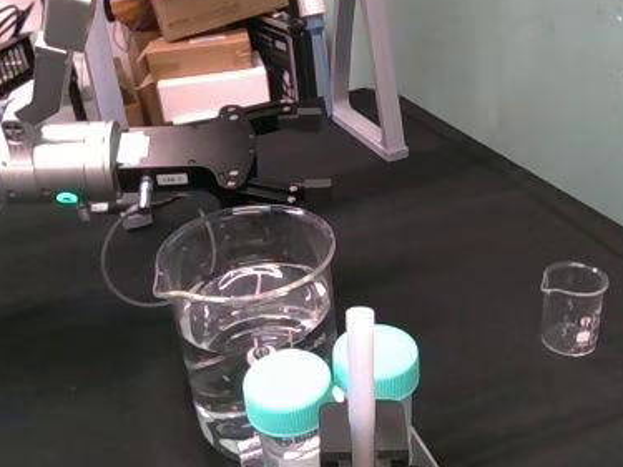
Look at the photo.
For this image, is the camera closer to pixel (339, 150) or not, when compared with pixel (211, 444)?
no
How far does the camera sit from pixel (394, 452) in metres? Tell me briefly.
Depth: 0.159 m.
Range to pixel (492, 323) in metres? Answer in a sentence.
It's about 0.464 m away.
Please determine how far apart pixel (492, 323) and pixel (343, 281) are. I need it in metres. Answer in a sentence.
It's about 0.122 m.
